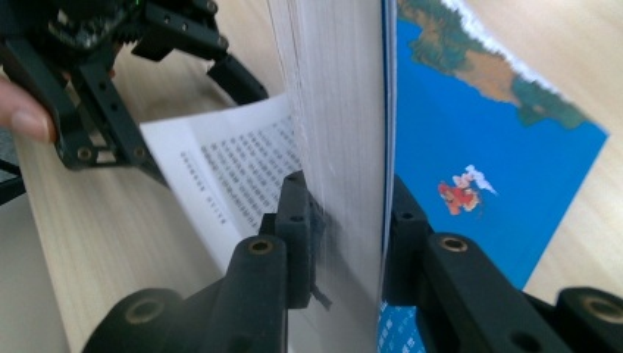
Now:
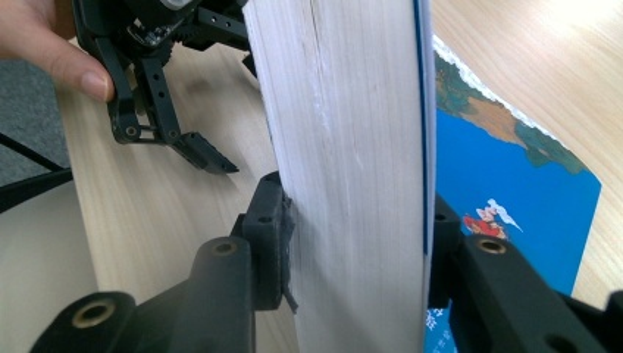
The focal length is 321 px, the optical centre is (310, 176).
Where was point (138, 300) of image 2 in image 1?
hidden
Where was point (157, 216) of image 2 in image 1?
[124, 234]
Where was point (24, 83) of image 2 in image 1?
out of view
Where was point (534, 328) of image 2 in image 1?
on the gripper
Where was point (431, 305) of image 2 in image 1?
on the gripper
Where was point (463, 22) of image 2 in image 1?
out of view
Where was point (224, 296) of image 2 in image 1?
on the gripper
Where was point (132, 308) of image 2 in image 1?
on the gripper
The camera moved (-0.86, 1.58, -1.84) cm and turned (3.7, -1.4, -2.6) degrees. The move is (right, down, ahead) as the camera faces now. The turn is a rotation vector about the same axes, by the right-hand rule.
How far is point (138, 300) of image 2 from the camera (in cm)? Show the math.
In image 1: hidden, so can't triangulate
Estimated depth ≈ 19.0 cm
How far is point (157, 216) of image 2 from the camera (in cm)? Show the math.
In image 1: (124, 234)
Lens distortion: small
Corrected for the turn = (124, 234) rotated by (-3.7, 1.4, 2.6) degrees = (129, 246)
Parallax in y = 246 − 216 = 30 px
Pixels from centre = 246 − 176 = 70 px
Depth = (focal length × move down − pixels from centre × move ahead) / parallax = (321 × 1.58 − 70 × (-1.84)) / 30 = (507.18 − (-128.8)) / 30 = 635.98 / 30 = 21.2 cm
